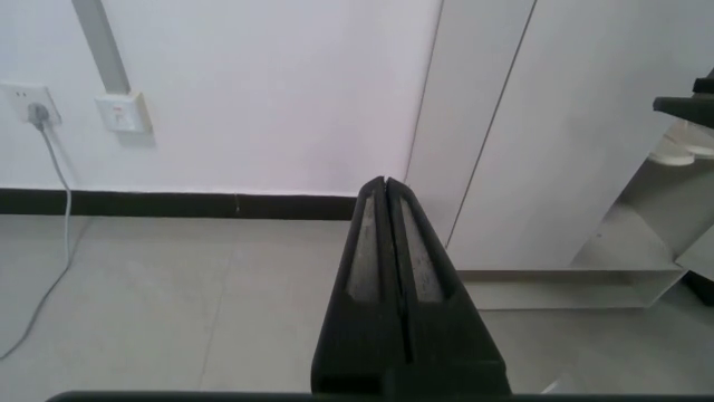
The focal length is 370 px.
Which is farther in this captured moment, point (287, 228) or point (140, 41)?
point (287, 228)

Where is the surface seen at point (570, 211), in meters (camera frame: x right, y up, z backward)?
(0.378, -0.011, -0.613)

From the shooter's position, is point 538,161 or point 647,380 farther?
point 647,380

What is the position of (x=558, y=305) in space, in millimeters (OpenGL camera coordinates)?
(479, -233, -820)

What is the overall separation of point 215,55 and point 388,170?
43.6cm

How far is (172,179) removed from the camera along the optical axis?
81.0 centimetres

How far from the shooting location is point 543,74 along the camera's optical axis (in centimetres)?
44.0

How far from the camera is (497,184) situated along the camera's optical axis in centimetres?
55.0

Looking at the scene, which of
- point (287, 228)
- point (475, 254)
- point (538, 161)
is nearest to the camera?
point (538, 161)

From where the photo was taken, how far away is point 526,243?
2.149 ft

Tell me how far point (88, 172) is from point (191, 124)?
0.267m

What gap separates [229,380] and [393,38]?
69.0 cm

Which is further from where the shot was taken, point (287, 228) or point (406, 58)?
point (287, 228)

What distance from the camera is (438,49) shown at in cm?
64.5

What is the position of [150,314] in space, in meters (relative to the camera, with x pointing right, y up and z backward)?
(-0.398, -0.215, -0.702)

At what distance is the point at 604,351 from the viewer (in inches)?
30.11

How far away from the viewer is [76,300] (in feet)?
2.312

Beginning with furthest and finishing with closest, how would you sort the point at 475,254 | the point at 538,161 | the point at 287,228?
the point at 287,228, the point at 475,254, the point at 538,161

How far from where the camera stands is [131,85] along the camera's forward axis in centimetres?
67.5

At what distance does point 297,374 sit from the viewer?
25.49 inches

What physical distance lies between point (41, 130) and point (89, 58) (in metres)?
0.188

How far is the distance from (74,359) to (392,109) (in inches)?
29.92

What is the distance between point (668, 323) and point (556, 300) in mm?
281
